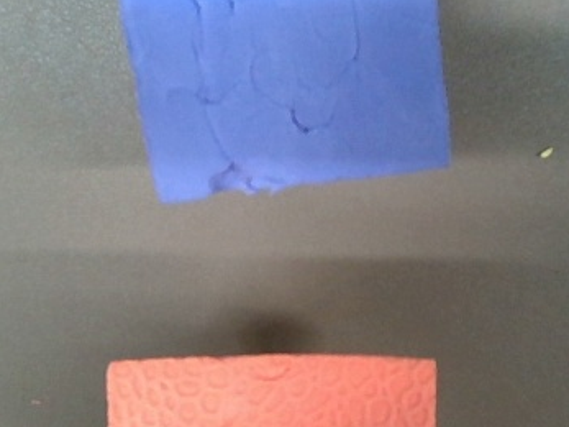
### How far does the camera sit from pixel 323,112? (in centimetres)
13.0 centimetres

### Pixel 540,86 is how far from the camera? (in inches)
7.2 inches

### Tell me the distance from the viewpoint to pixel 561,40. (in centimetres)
17.9 centimetres

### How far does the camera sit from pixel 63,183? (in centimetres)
19.8 centimetres

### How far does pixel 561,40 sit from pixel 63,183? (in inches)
6.0 inches

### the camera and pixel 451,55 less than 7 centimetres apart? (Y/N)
N

